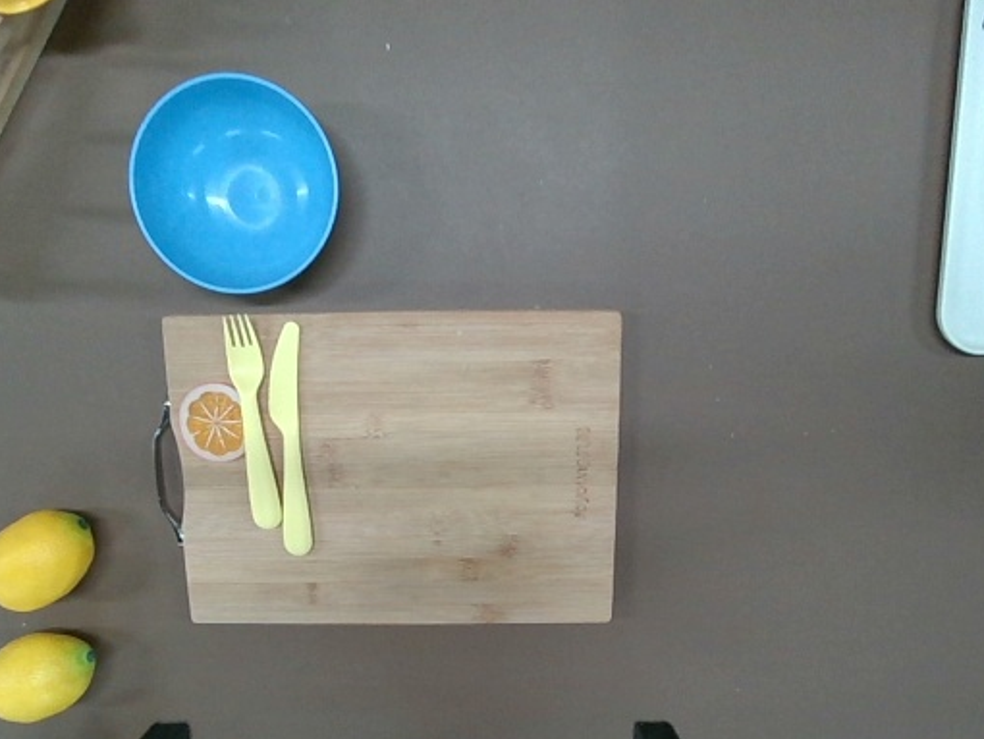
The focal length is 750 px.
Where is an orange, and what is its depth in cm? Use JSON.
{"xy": [213, 437], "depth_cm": 54.9}
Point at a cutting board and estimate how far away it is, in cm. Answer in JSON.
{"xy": [462, 429], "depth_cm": 54.9}
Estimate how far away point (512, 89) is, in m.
0.51
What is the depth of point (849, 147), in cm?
51.7
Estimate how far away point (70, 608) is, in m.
0.60
